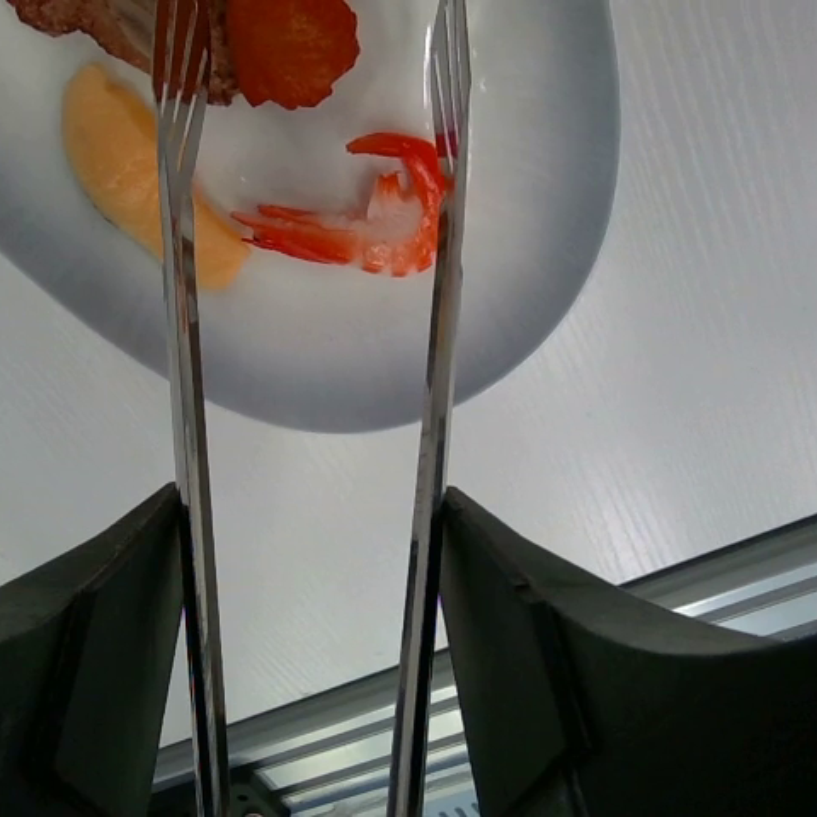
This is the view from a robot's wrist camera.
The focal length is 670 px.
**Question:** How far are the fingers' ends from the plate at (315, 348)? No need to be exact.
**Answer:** Around 10 cm to the plate at (315, 348).

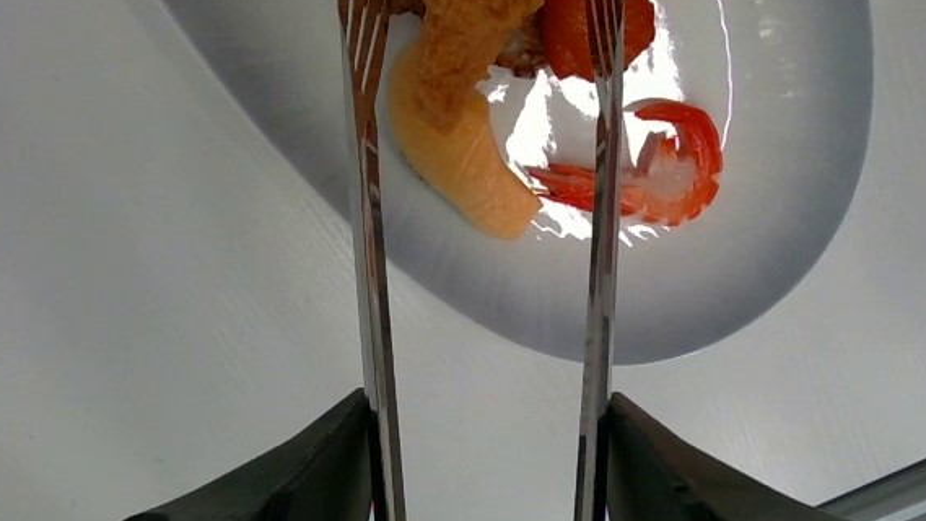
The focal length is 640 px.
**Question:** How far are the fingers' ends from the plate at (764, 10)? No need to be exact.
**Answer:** Around 18 cm to the plate at (764, 10).

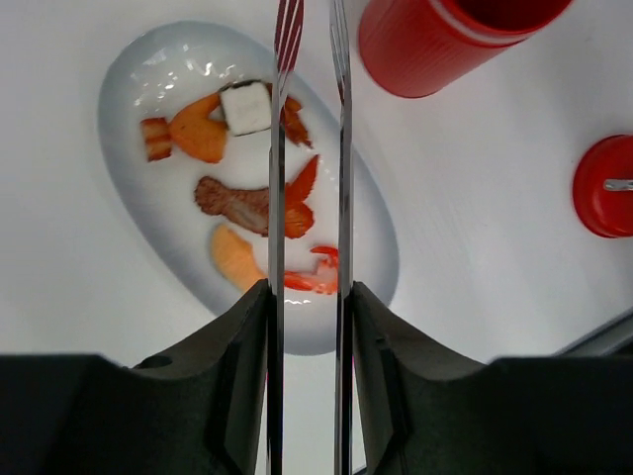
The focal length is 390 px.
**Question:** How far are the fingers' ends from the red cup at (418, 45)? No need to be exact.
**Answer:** Around 21 cm to the red cup at (418, 45).

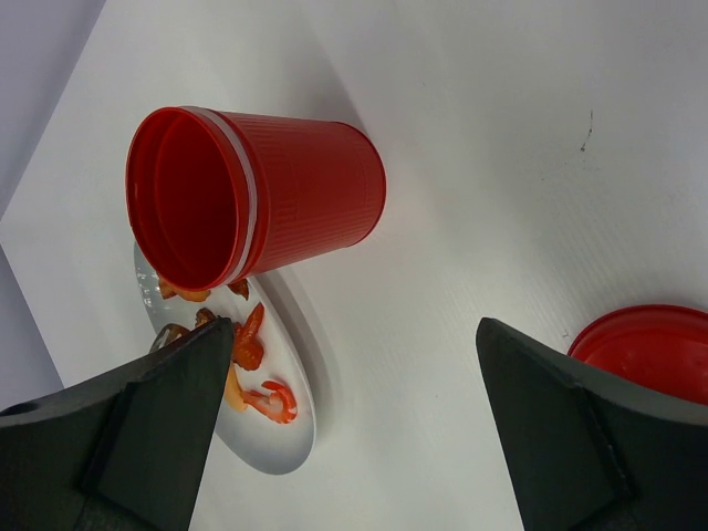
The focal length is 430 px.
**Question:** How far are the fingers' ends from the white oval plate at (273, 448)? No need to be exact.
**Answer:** Around 37 cm to the white oval plate at (273, 448).

